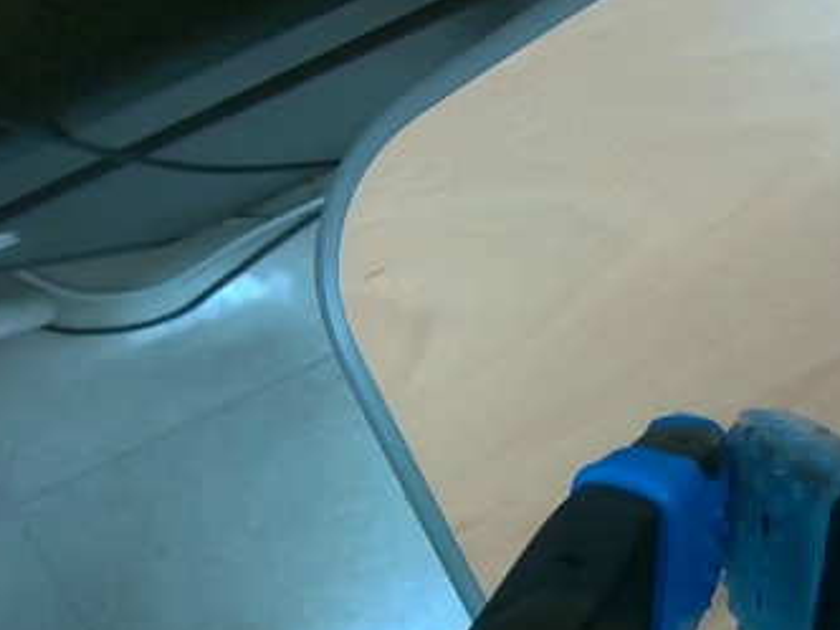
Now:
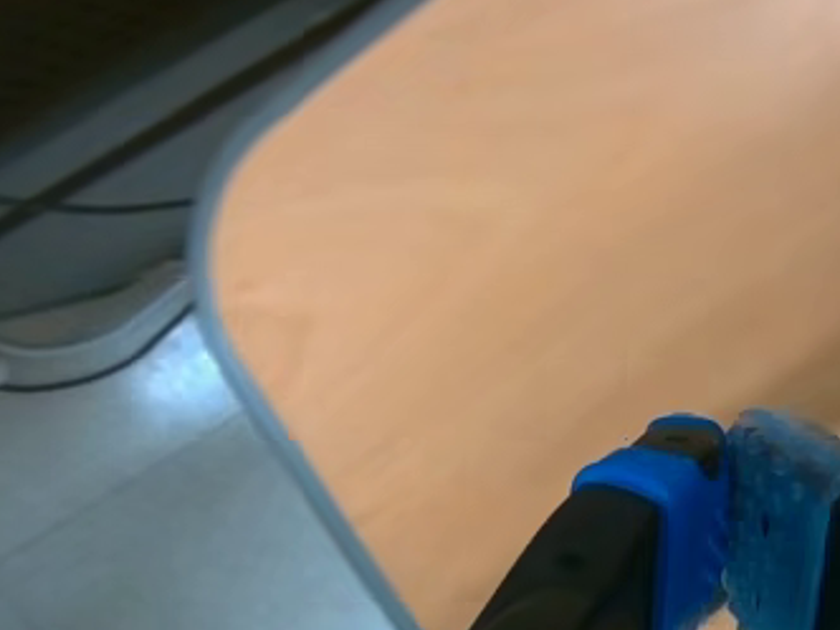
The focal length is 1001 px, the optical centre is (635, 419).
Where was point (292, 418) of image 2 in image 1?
[403, 415]
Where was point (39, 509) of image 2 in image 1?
[72, 452]
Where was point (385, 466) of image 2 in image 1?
[493, 474]
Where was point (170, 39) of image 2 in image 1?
[287, 3]
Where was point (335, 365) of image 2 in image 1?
[454, 365]
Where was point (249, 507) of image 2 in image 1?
[281, 471]
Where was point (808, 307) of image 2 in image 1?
out of view
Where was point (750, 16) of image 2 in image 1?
out of view
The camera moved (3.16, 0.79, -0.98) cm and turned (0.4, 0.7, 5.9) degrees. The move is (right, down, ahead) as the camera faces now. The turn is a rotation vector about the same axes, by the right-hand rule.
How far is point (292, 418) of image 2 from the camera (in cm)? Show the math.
Same point in image 1: (403, 415)
Lens distortion: small
Corrected for the turn = (403, 415) rotated by (-0.4, -0.7, -5.9) degrees = (391, 447)
Disparity in x = 391 - 292 = 99 px
Pixels from centre = 391 - 635 = -244 px
Depth = (focal length · move right - pixels from centre · move ahead) / disparity = (1001 · 3.16 - (-244) · (-0.98)) / 99 = (3163.16 - 239.12) / 99 = 2924.04 / 99 = 29.5 cm
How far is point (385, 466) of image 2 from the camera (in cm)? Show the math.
Same point in image 1: (493, 474)
Lens distortion: small
Corrected for the turn = (493, 474) rotated by (-0.4, -0.7, -5.9) degrees = (487, 496)
Disparity in x = 487 - 385 = 102 px
Pixels from centre = 487 - 635 = -148 px
Depth = (focal length · move right - pixels from centre · move ahead) / disparity = (1001 · 3.16 - (-148) · (-0.98)) / 102 = (3163.16 - 145.04) / 102 = 3018.12 / 102 = 29.6 cm
